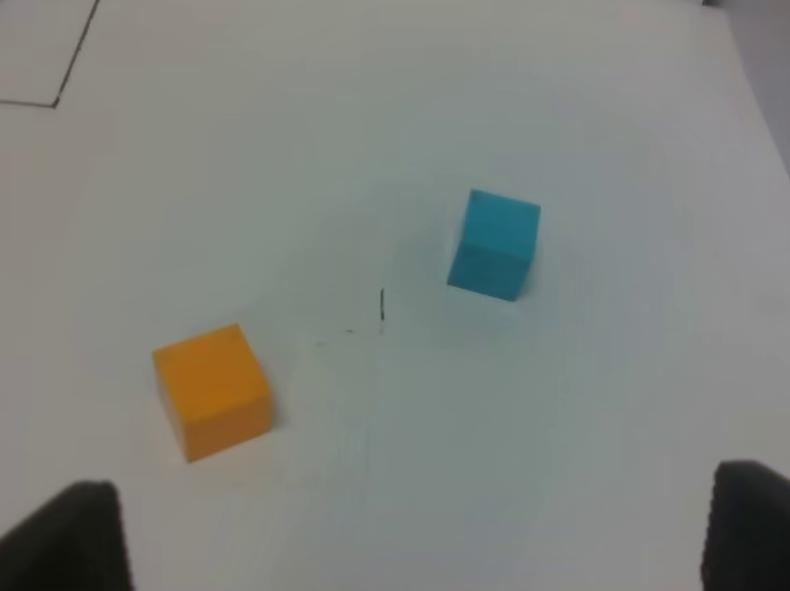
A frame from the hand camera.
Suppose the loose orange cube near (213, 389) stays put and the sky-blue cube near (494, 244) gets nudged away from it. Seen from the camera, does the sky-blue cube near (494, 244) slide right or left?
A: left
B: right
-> B
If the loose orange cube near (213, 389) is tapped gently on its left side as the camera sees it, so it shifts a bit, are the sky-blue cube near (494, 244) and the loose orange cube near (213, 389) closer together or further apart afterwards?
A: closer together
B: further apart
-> A
